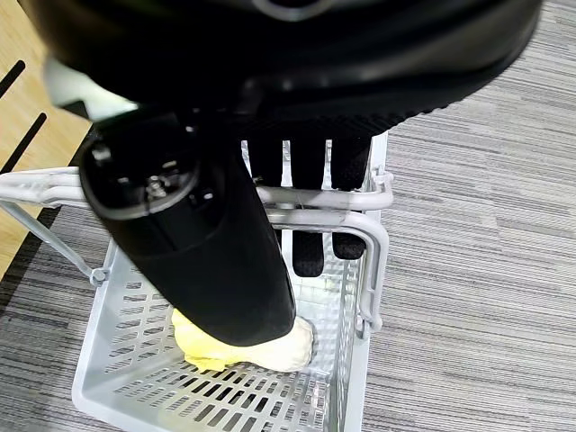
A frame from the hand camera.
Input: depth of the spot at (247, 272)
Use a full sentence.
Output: Relative to the camera, the spot at (247, 272) sits at a depth of 7.0 centimetres.
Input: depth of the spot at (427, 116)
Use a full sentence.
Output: Relative to the camera, the spot at (427, 116) sits at a depth of 90.9 centimetres.
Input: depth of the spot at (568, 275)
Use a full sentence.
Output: Relative to the camera, the spot at (568, 275) sits at a depth of 67.8 centimetres.
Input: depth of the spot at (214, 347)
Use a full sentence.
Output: Relative to the camera, the spot at (214, 347) sits at a depth of 36.0 centimetres.
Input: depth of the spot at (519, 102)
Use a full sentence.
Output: Relative to the camera, the spot at (519, 102) sits at a depth of 97.1 centimetres.
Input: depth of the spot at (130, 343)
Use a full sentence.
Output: Relative to the camera, the spot at (130, 343) sits at a depth of 31.6 centimetres.
